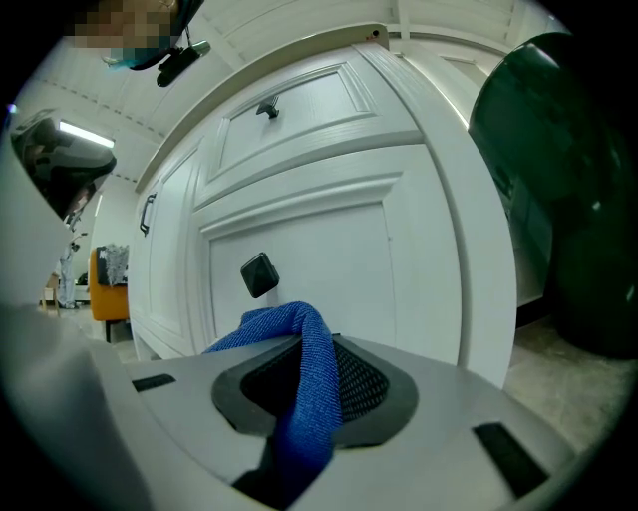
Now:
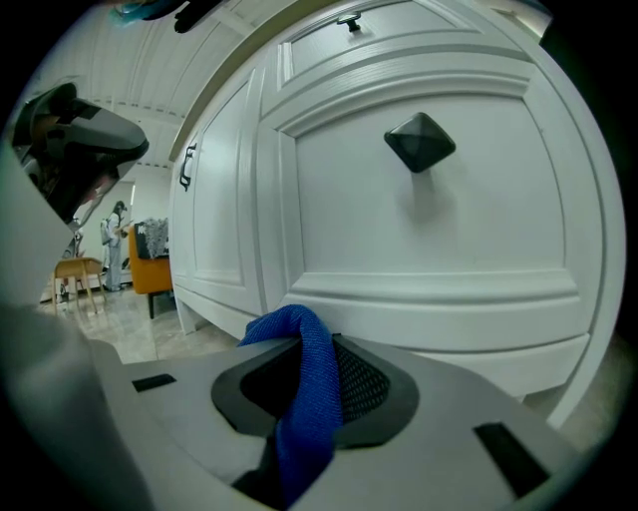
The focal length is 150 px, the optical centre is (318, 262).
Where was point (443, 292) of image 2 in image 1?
hidden
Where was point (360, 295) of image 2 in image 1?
hidden
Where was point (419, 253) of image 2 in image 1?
hidden
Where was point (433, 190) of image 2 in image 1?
[276, 301]
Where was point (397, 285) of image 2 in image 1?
hidden
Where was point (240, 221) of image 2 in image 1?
[179, 291]
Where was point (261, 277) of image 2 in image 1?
[192, 336]
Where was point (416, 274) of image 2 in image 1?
hidden
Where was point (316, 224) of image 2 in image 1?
[219, 309]
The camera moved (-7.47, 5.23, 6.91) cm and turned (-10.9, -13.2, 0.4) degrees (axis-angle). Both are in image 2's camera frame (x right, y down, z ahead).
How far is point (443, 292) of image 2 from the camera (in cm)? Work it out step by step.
Match in image 1: hidden, so can't triangulate
Depth ~ 7.1 cm
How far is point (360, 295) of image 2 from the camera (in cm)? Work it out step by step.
Match in image 1: hidden, so can't triangulate
Depth ~ 9.6 cm
